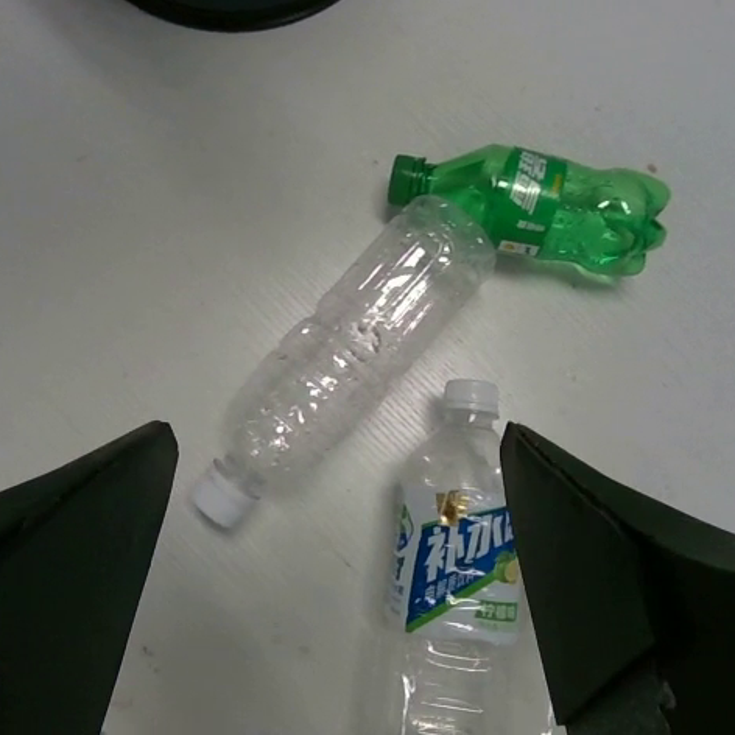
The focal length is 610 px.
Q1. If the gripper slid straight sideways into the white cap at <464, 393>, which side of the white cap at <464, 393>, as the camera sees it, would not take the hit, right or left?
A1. right

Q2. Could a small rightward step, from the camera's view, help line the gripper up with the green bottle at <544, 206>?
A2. yes

